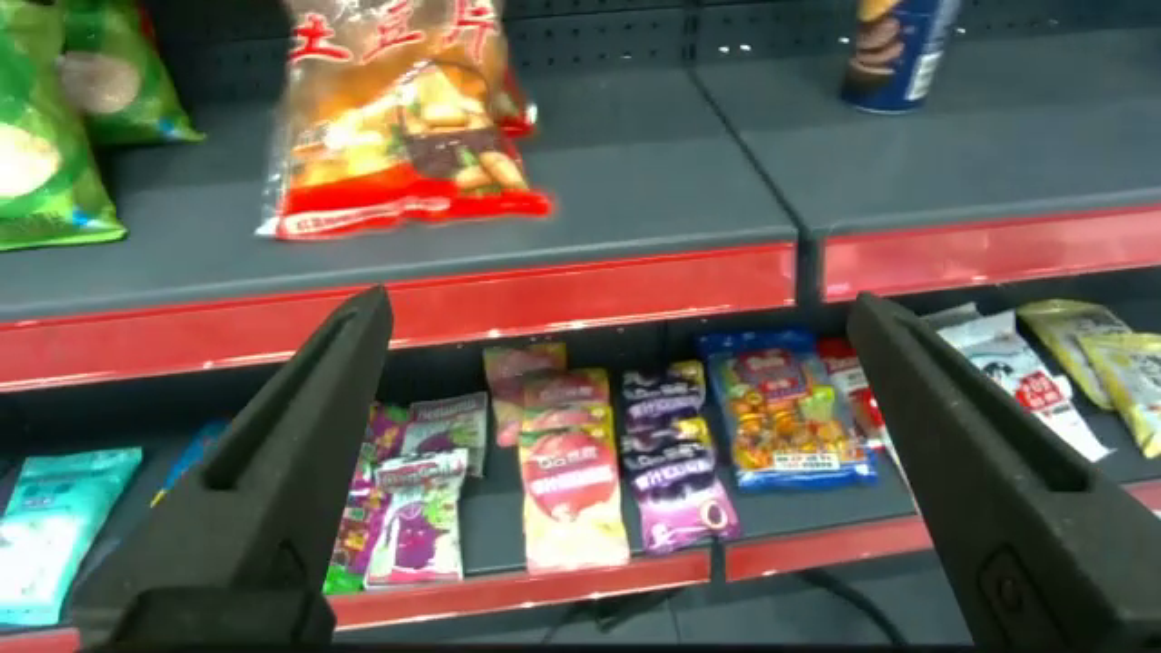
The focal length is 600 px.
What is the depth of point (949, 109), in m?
0.482
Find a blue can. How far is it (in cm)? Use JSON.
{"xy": [904, 26], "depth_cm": 43.9}
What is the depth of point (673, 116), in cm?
49.4
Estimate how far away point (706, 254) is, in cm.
35.9
